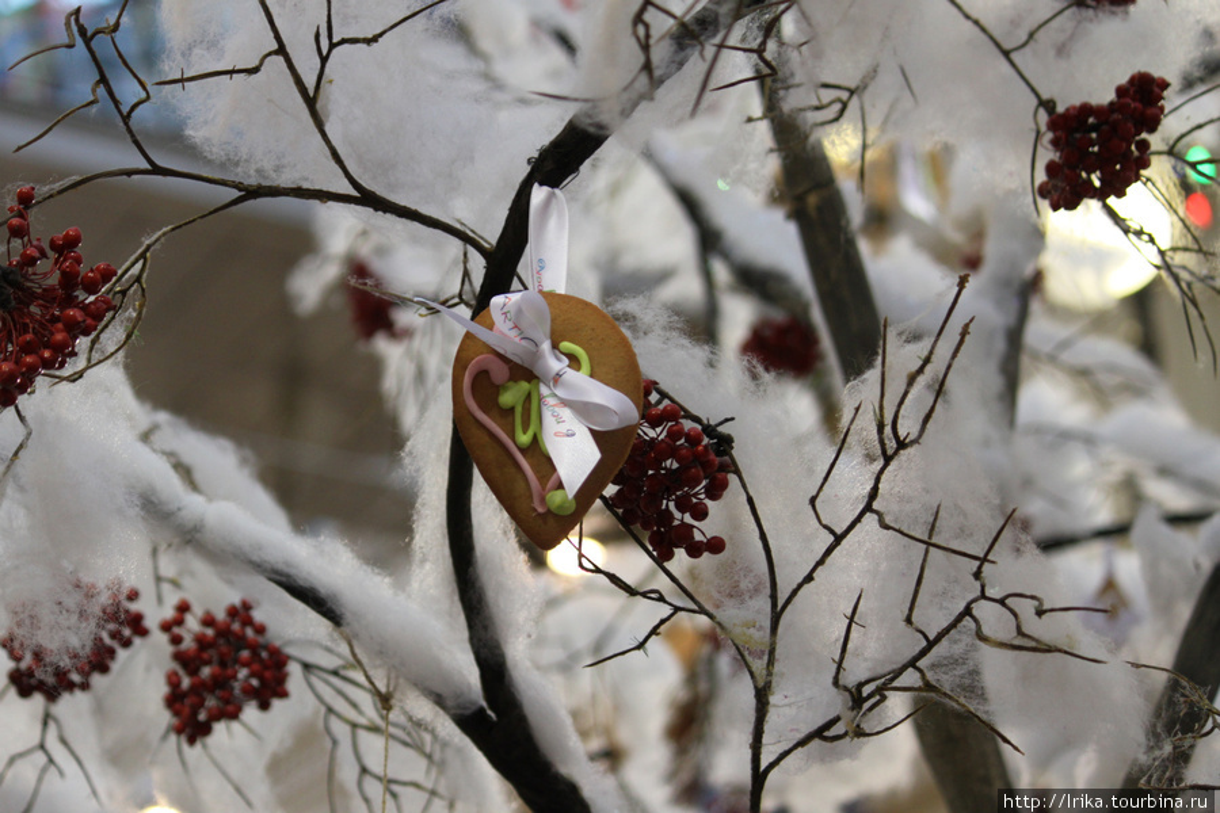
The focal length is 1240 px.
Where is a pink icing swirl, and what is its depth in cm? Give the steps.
Location: (495, 430)
Opposite edges: (473, 361), (546, 511)
Size in pixels = √((546 − 473)² + (511 − 361)²) = 167 px
Actual size ≈ 6.5 cm
Distance from the camera = focal length × actual size / size in pixels = 1240 × 6.5 / 167 = 48.3 cm
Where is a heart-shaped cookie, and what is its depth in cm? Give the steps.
Location: (518, 423)
Opposite edges: (518, 526), (567, 296)
Size in pixels = √((567 − 518)² + (526 − 296)²) = 235 px
Actual size ≈ 9.1 cm
Distance from the camera = focal length × actual size / size in pixels = 1240 × 9.1 / 235 = 48.0 cm
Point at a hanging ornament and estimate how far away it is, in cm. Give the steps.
Location: (545, 389)
Opposite edges: (537, 186), (551, 546)
Size in pixels = √((551 − 537)² + (546 − 186)²) = 360 px
Actual size ≈ 13.9 cm
Distance from the camera = focal length × actual size / size in pixels = 1240 × 13.9 / 360 = 47.9 cm
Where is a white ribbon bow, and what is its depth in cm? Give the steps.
Location: (546, 362)
Opposite edges: (536, 186), (582, 484)
Size in pixels = √((582 − 536)² + (484 − 186)²) = 302 px
Actual size ≈ 11.5 cm
Distance from the camera = focal length × actual size / size in pixels = 1240 × 11.5 / 302 = 47.2 cm
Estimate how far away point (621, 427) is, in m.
0.463
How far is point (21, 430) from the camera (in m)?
0.516
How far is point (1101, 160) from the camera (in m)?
0.585
